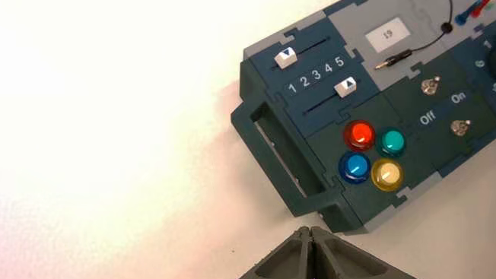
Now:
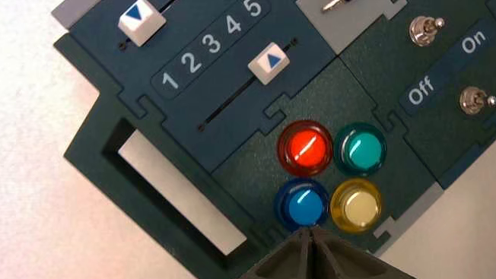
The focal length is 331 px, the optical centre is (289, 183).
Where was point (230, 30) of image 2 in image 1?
[327, 70]
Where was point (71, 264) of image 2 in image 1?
[183, 209]
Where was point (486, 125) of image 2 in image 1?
[468, 143]
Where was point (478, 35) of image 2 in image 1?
[461, 94]
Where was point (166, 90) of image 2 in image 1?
[290, 92]
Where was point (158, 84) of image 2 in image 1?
[286, 89]
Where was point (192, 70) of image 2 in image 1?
[304, 85]
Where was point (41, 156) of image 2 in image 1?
[185, 136]
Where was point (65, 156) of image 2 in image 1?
[231, 114]
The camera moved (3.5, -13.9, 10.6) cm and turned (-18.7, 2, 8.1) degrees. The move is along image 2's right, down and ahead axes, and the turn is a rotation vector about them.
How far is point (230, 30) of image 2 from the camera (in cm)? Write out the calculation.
Match in image 1: (327, 70)
Lens distortion: small
Corrected for the turn = (327, 70) rotated by (18.7, -2, -8.1) degrees = (293, -75)
Parallax in y = -75 - 30 = -105 px
Pixels from centre = -75 - 183 = -258 px
Depth = (focal length × move down - pixels from centre × move ahead) / parallax = (331 × (-13.9) - (-258) × 10.6) / (-105) = (-4600.9 - (-2734.8)) / (-105) = -1866.1 / (-105) = 17.8 cm
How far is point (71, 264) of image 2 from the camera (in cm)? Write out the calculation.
Match in image 1: (183, 209)
Lens distortion: small
Corrected for the turn = (183, 209) rotated by (18.7, -2, -8.1) degrees = (165, 116)
Parallax in y = 116 - 264 = -148 px
Pixels from centre = 116 - 183 = -67 px
Depth = (focal length × move down - pixels from centre × move ahead) / parallax = (331 × (-13.9) - (-67) × 10.6) / (-148) = (-4600.9 - (-710.2)) / (-148) = -3890.7 / (-148) = 26.3 cm
